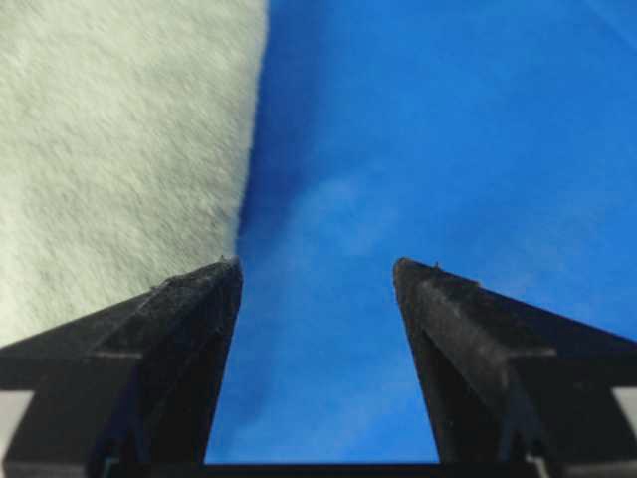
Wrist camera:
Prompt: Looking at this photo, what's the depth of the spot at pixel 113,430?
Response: about 3.1 in

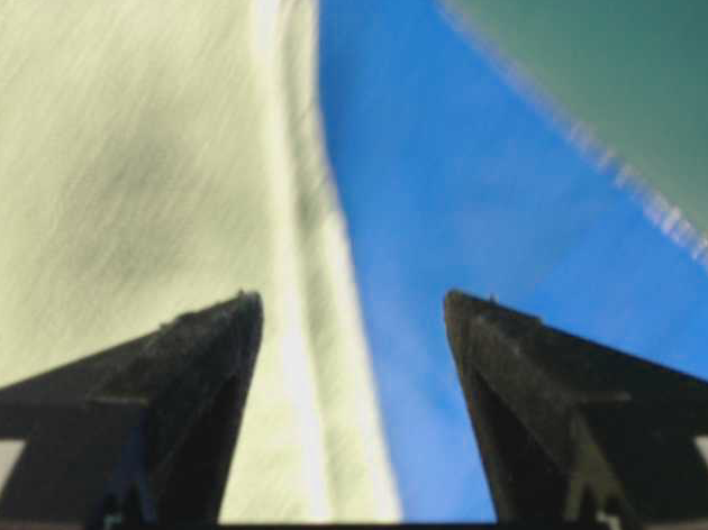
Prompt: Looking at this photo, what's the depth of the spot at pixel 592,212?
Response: about 12.2 in

